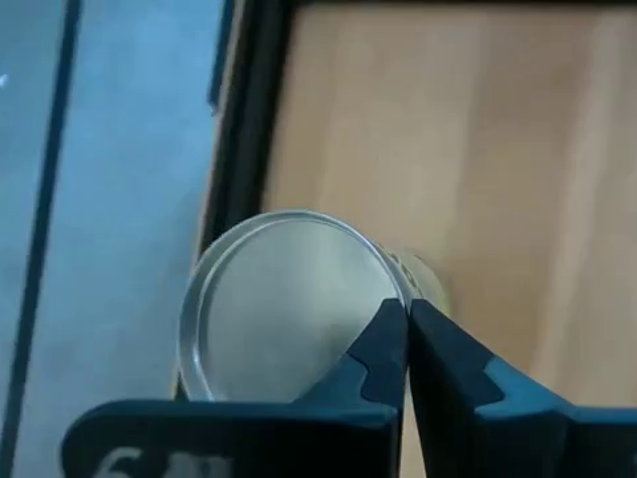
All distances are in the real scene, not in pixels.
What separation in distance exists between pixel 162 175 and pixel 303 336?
1.30 metres

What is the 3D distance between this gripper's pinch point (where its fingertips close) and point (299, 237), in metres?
0.04

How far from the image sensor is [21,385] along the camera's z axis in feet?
4.95

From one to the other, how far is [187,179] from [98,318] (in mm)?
523

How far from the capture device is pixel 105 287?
1388 mm

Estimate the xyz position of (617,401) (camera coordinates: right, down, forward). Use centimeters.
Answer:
(12.7, 6.9, 16.8)

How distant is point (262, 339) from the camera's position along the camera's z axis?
0.420 ft

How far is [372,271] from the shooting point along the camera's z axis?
118mm

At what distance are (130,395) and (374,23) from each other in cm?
138.8

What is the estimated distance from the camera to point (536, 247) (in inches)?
7.20

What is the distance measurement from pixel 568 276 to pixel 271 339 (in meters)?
0.13

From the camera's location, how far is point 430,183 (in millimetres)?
202

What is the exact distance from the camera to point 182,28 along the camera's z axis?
1319mm

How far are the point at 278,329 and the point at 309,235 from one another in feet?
0.10

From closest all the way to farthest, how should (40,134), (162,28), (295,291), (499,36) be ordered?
(295,291) < (499,36) < (162,28) < (40,134)

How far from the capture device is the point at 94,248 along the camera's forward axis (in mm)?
1411

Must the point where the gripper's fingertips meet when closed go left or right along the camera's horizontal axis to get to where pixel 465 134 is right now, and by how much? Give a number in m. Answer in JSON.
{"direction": "right", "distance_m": 0.048}

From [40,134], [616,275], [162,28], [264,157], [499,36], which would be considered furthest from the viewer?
[40,134]

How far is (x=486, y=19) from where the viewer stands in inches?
7.71

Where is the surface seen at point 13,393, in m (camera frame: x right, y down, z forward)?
(-1.005, 0.515, 1.521)

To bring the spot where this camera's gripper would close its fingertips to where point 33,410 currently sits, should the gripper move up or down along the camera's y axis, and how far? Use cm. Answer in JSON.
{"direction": "down", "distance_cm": 54.1}

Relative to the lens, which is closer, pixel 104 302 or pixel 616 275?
pixel 616 275

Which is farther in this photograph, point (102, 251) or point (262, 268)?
point (102, 251)

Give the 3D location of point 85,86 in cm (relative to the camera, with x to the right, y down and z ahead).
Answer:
(-74.3, -48.8, 146.0)

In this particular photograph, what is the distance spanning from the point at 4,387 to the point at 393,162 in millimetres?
1795

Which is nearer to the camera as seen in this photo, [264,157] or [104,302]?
[264,157]

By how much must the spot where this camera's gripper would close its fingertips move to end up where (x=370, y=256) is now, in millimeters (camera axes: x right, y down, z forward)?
(-7, -15, 11)
